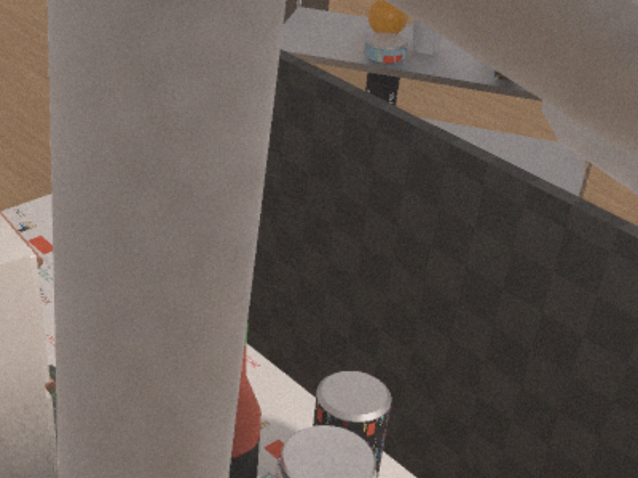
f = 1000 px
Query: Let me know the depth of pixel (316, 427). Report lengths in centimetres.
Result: 84.2 cm.
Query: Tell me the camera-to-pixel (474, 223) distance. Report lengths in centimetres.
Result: 118.8 cm.
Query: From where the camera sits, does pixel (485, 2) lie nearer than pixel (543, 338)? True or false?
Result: True.
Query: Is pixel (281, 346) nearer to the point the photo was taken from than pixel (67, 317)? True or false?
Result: False.
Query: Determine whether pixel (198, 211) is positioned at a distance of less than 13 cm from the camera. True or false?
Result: False.
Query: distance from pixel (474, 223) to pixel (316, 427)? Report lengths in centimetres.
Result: 42.8 cm.
